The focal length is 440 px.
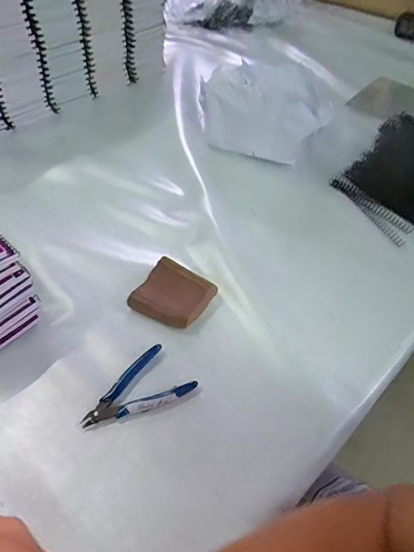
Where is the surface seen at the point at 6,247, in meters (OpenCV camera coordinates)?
(-0.222, -0.032, 0.487)

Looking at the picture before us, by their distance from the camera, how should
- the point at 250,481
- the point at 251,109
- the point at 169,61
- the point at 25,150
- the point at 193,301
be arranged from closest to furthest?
the point at 250,481 → the point at 193,301 → the point at 251,109 → the point at 25,150 → the point at 169,61

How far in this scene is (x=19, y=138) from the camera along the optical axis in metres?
0.85

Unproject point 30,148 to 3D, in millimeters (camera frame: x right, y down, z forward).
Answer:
(-328, -237, 816)

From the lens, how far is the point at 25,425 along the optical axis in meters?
0.46

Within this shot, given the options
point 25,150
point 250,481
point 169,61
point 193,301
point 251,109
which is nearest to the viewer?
point 250,481

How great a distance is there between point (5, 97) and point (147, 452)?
70.0cm

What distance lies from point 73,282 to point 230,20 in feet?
2.96

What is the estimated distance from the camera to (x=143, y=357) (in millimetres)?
515

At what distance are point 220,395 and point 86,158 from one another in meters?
0.51

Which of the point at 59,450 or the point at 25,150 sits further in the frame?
the point at 25,150

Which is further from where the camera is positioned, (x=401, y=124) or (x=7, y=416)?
(x=401, y=124)

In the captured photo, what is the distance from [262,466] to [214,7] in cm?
112.7

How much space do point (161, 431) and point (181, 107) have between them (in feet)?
2.31

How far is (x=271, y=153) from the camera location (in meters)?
0.77

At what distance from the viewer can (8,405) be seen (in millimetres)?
483

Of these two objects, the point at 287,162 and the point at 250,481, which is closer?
the point at 250,481

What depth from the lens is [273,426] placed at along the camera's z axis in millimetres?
469

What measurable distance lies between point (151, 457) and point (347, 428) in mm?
206

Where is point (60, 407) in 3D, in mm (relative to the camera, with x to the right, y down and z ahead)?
(-159, 144, 479)

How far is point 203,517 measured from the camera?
16.40 inches

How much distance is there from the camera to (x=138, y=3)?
2.908 ft

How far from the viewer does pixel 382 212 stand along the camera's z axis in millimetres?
702
